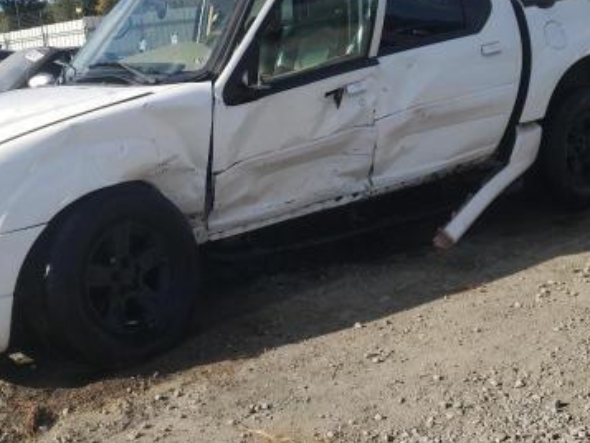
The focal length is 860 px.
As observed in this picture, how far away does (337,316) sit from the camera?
445 cm

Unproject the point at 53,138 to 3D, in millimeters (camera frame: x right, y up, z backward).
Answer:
(-1047, 360, -3623)

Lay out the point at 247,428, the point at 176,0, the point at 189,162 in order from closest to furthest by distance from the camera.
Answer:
the point at 247,428, the point at 189,162, the point at 176,0

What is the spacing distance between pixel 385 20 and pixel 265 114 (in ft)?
3.34

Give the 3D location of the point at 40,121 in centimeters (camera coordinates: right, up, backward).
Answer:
(-115, 45, -377)

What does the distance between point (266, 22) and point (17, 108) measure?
4.38ft

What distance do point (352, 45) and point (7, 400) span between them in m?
2.55

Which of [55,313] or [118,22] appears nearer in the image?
[55,313]

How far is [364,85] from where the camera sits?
463 cm

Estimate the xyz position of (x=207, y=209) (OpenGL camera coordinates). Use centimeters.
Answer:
(-44, 6, -426)

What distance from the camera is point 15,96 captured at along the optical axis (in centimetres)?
461

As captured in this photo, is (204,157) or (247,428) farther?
(204,157)

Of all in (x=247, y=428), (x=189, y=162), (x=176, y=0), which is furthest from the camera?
(x=176, y=0)

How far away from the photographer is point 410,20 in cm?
494

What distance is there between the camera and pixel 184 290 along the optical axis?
404 centimetres

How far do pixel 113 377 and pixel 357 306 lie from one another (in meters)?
1.38

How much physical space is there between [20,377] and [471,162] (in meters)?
3.01

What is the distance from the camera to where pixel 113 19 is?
5177mm

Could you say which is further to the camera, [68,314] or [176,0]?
[176,0]

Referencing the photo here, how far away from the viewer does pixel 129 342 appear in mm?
3872

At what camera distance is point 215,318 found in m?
4.56

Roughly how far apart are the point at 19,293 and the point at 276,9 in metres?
1.93

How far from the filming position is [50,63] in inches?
341
